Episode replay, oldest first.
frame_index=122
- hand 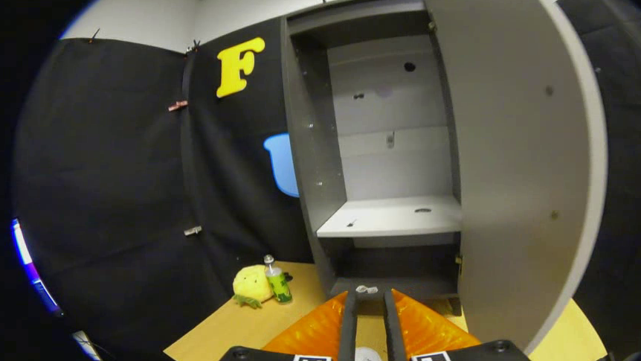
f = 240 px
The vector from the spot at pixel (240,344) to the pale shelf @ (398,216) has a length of 62.4 centimeters.
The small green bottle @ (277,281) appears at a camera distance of 71.3 centimeters.
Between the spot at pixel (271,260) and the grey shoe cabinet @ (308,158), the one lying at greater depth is the spot at pixel (271,260).
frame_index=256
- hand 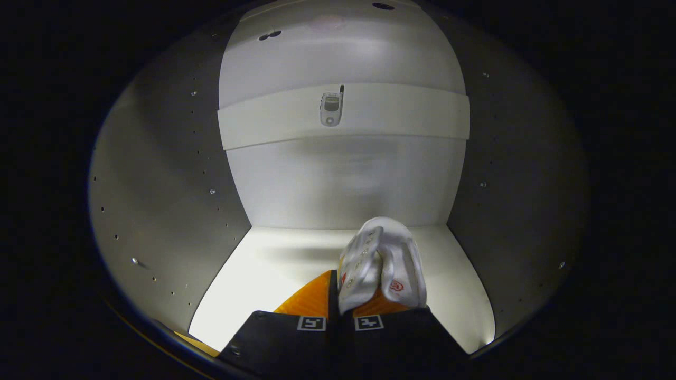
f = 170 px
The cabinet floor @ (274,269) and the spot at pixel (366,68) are 30.5 centimeters apart.
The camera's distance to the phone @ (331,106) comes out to 17.4 centimeters.
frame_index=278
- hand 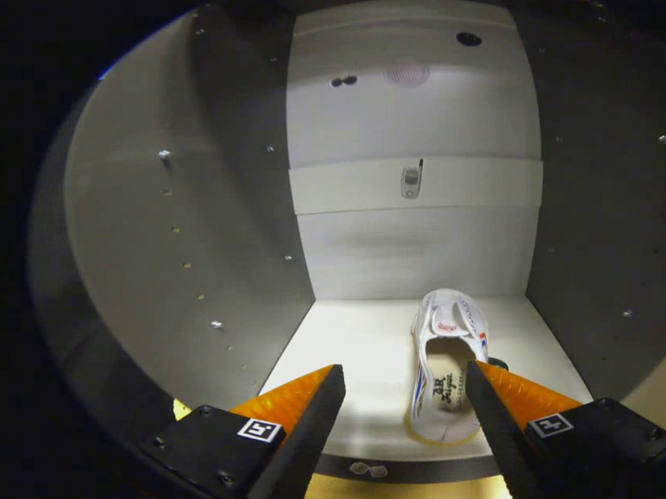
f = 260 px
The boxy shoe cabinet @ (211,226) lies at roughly 21.7 centimeters from the camera.
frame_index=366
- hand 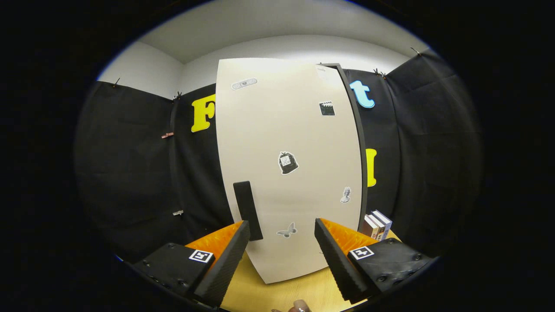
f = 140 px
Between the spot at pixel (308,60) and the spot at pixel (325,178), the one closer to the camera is the spot at pixel (325,178).
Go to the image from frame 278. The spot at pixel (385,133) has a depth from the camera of 29.7 centimeters.
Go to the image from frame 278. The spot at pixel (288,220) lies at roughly 35.6 centimeters from the camera.
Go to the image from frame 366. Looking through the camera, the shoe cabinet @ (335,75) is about 33.2 centimeters away.
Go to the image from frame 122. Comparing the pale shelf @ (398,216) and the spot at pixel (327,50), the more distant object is the spot at pixel (327,50).
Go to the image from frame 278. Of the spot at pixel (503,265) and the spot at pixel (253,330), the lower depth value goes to the spot at pixel (253,330).
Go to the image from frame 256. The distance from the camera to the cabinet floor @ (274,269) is 19.2 centimeters.
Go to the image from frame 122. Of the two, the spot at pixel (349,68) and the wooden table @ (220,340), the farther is the spot at pixel (349,68).
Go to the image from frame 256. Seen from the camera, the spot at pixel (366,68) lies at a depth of 14.6 centimeters.
